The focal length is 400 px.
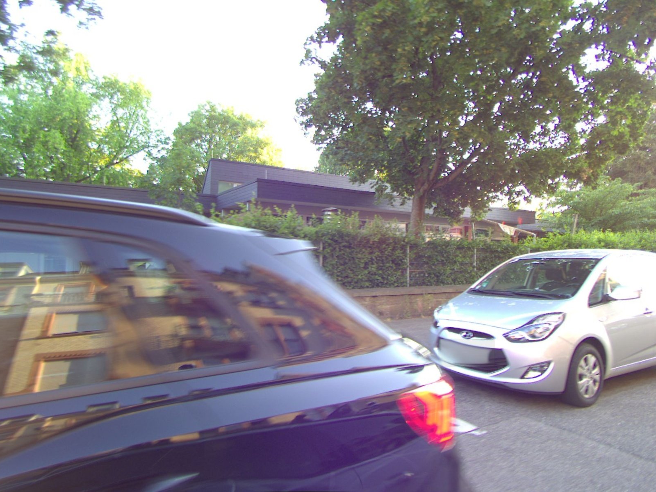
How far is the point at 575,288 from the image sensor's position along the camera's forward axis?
4468 mm

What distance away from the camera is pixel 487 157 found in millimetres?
11018

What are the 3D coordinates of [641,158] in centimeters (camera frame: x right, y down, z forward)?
(2824, -737, 3631)

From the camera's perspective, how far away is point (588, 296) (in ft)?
15.3

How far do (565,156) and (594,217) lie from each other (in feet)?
36.2

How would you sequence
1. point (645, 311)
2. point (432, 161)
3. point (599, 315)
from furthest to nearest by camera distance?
1. point (432, 161)
2. point (645, 311)
3. point (599, 315)

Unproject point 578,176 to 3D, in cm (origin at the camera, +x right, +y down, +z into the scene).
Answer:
(871, -223, 1387)

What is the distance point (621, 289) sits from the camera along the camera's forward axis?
14.7 feet

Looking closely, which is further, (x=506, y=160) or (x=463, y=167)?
(x=463, y=167)

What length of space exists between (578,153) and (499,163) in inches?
163

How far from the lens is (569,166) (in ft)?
37.0

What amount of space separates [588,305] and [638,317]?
898 millimetres

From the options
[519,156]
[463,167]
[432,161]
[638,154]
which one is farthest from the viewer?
[638,154]

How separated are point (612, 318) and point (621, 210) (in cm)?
2089

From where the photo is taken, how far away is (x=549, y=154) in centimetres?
1182

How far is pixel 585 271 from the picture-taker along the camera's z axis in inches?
184

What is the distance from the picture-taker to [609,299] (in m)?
4.63

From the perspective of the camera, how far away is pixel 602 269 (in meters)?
4.66

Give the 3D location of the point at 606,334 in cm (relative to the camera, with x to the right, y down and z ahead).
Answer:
(309, 92, 444)

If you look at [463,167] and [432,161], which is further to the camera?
[463,167]

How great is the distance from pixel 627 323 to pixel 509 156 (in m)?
6.93

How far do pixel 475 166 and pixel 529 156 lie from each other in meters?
2.18

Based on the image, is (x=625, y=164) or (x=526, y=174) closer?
(x=526, y=174)
